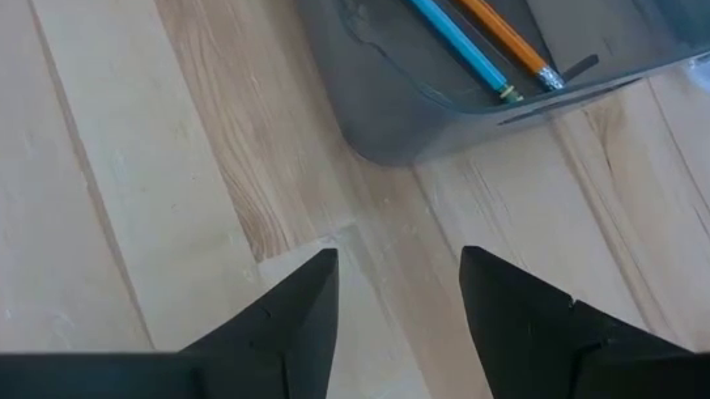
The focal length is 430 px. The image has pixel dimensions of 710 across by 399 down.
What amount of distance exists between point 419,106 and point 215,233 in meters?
0.094

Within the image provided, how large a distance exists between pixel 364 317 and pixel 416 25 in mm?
141

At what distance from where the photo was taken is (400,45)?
20.4 centimetres

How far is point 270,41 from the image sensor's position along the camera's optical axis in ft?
0.628

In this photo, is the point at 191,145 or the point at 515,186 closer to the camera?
the point at 191,145

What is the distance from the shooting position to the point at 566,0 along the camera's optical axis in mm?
205

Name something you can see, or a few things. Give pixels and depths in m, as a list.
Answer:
- orange pencil (477, 11): 0.214 m
- light blue pencil (438, 22): 0.208 m

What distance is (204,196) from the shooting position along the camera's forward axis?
170 millimetres

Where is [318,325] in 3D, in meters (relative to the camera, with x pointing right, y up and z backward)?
(-0.007, -0.024, -0.082)

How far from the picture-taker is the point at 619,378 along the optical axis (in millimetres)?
52

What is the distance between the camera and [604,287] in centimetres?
20.2

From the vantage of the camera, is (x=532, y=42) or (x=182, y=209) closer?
(x=182, y=209)

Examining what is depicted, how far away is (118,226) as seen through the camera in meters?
0.161

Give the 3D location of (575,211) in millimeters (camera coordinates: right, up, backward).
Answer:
(108, -6, -207)

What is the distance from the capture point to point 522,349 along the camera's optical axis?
0.252 feet

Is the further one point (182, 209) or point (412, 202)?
point (412, 202)

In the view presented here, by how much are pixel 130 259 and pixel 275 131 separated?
7.5 centimetres

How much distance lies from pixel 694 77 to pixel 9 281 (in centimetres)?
34.4
